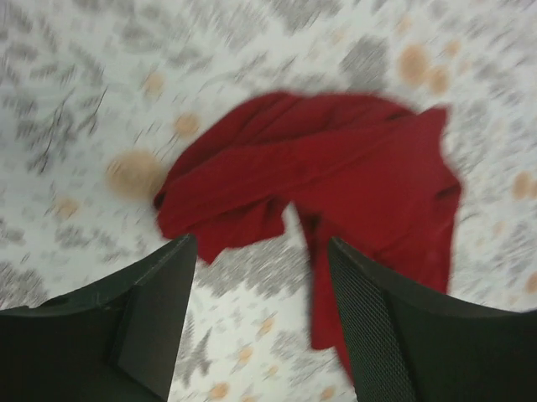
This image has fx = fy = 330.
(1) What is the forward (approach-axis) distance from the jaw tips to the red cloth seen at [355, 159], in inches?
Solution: 3.9
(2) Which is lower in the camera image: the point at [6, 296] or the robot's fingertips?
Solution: the point at [6, 296]
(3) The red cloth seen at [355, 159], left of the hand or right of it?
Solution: right
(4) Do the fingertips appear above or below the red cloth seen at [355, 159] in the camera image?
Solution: below
